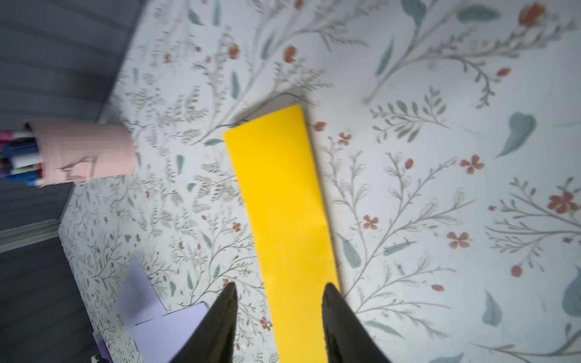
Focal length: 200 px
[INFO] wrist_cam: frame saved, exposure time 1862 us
**Sideways move to line up with the pink pen cup seen at (x=88, y=153), please. I need it in mm. No need to be exact. Digits only. Use signs: + is left.**
306

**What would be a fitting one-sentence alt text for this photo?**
Dark gripper fingers reach over a tabletop covered with a floral pattern, where several items are laid out.

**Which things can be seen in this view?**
In view are a long yellow item, a pink cylindrical container with colourful things in its end, some pale flat pieces, a floral-patterned surface and two dark gripper fingers.

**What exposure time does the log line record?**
The log line records an exposure time of 1862 us.

**How far is it from the fingertips to the yellow paper seen at (x=276, y=188)? I need it in mm. No need to be exact. Digits only.**
134

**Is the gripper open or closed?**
Open, with a gap between the fingers.

**Give the along-axis distance from the fingertip plane to the pink pen cup seen at (x=88, y=153). I need it in mm. No need to be exact. Digits only.**
236

